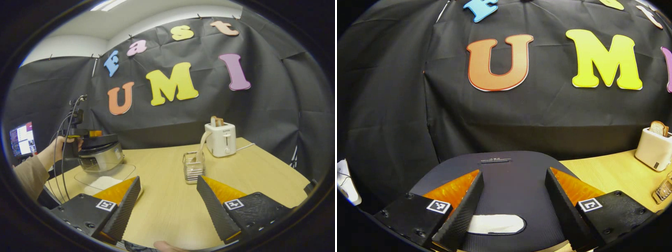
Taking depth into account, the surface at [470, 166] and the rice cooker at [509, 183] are 85 mm apart.
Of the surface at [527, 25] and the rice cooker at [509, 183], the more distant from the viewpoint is the surface at [527, 25].
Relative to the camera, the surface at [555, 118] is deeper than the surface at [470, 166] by 244 mm.
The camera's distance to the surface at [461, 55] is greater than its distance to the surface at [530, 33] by 100 mm.
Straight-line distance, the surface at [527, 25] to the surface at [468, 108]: 496 mm.
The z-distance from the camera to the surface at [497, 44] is 462 mm.
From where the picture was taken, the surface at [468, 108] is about 540 mm away.
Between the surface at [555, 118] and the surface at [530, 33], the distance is 413 mm.
